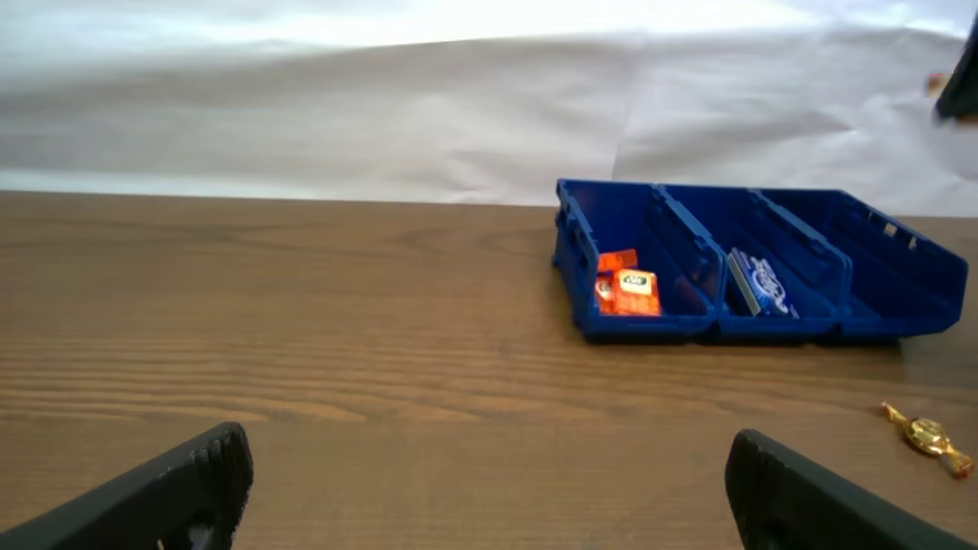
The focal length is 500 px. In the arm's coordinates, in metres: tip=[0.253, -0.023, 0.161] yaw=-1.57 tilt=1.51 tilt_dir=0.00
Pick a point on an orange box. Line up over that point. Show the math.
Orange box: pixel (636, 284)
Going straight down, the gripper lands: below the image
Gap right in the image ≈ 0.120 m
Gap up in the image ≈ 0.296 m
Image right, in the arm's axes = (cos(yaw), sin(yaw)) = (cos(-1.57), sin(-1.57)) = (0.001, -1.000)
Image up, in the arm's axes = (-sin(yaw), cos(yaw)) = (1.000, 0.001)
Move = gap right × image right + gap up × image up = 0.120 × (0.001, -1.000) + 0.296 × (1.000, 0.001) = (0.296, -0.120) m
New position = tip + move = (0.253, -0.023) + (0.296, -0.120) = (0.549, -0.143) m
Distance to move = √(0.296² + (-0.120)²) = 0.319 m
Lined up to begin with (within 0.02 m)? 0.319 ≥ 0.02, so no
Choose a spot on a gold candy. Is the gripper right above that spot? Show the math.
Gold candy: pixel (925, 434)
Going straight down, the gripper lands: below the image
Gap right in the image ≈ 0.286 m
Gap up in the image ≈ 0.176 m
Image right, in the arm's axes = (cos(yaw), sin(yaw)) = (cos(-1.57), sin(-1.57)) = (0.001, -1.000)
Image up, in the arm's axes = (-sin(yaw), cos(yaw)) = (1.000, 0.001)
Move = gap right × image right + gap up × image up = 0.286 × (0.001, -1.000) + 0.176 × (1.000, 0.001) = (0.176, -0.286) m
New position = tip + move = (0.253, -0.023) + (0.176, -0.286) = (0.429, -0.309) m
Distance to move = √(0.176² + (-0.286)²) = 0.336 m
Lined up (within 0.02 m)? 0.336 ≥ 0.02, so no
